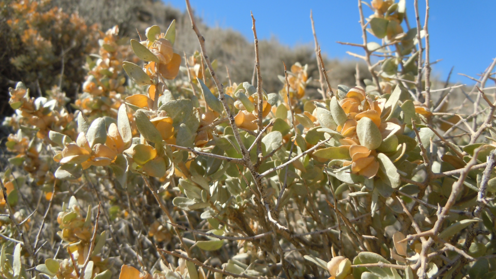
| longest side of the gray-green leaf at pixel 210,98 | 0.029 m. |
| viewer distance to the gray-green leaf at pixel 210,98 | 0.251 m. |
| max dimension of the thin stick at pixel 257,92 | 0.090 m. |
